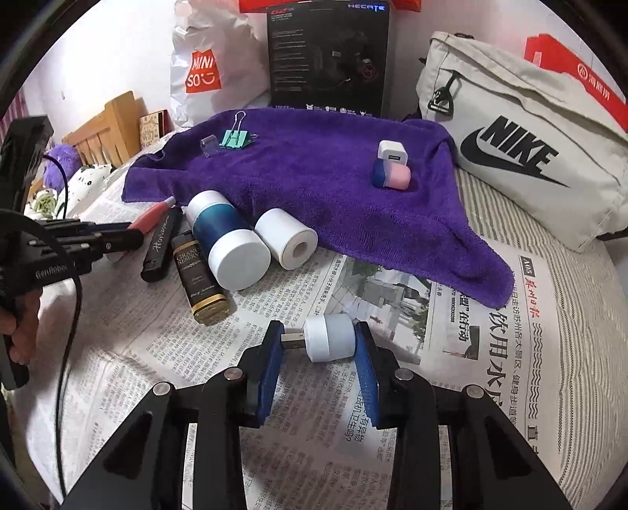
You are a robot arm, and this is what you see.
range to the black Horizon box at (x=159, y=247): 15.8 cm
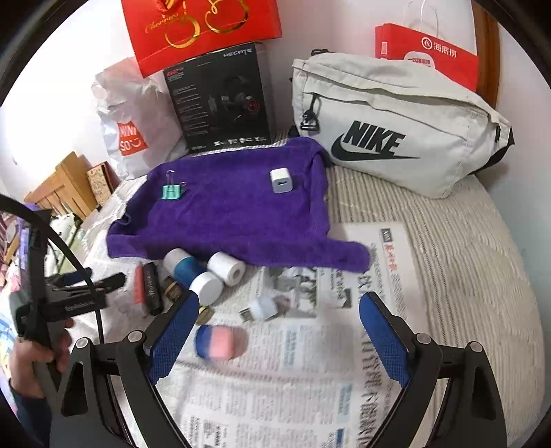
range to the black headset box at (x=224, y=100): 36.7 cm
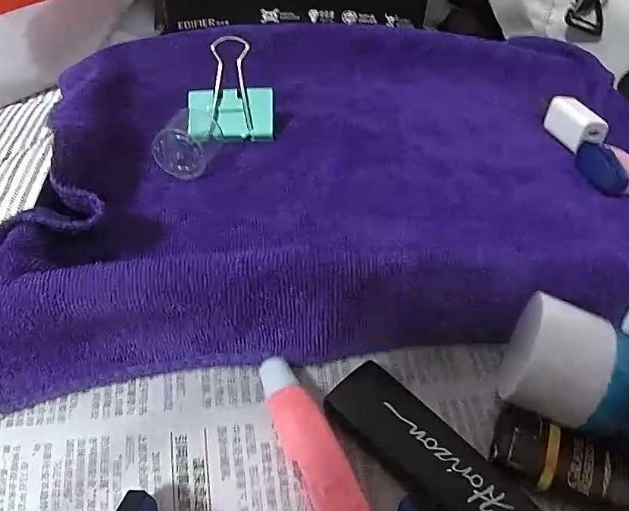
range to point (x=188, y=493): 11.1 cm
